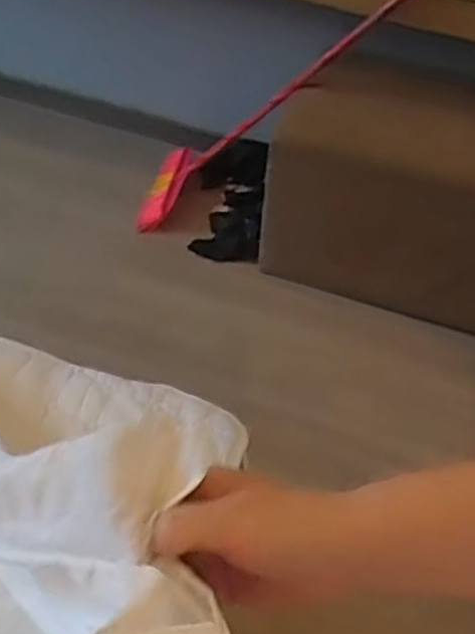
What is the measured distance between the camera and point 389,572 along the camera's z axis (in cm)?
34.2

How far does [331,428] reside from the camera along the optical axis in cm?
158.2

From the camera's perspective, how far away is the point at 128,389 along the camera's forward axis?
0.927 m

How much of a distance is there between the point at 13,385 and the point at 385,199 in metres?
0.983

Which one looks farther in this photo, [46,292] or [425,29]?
[46,292]

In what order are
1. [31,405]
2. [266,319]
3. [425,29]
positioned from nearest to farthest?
[31,405] → [425,29] → [266,319]

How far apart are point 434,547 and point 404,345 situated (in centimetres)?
135.8

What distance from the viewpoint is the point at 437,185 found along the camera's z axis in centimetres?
155.1

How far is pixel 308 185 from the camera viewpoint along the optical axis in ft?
5.295

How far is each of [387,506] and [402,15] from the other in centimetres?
141.3

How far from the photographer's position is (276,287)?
185.1cm

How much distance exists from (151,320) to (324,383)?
1.703 ft

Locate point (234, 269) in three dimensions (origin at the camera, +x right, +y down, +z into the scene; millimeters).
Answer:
(-7, -122, 1875)

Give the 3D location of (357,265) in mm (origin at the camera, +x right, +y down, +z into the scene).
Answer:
(299, -127, 1786)

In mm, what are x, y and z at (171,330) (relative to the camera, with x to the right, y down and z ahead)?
(-171, 35, 1863)

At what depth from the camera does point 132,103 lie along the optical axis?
7.310ft

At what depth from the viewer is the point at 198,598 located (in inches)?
13.00

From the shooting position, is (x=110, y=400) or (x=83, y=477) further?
(x=110, y=400)

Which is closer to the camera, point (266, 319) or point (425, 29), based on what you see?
point (425, 29)

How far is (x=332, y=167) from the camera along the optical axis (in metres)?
1.564

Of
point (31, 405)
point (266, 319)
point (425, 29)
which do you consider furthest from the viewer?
point (266, 319)

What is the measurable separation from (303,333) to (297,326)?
0.037m

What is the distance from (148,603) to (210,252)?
169.4 cm
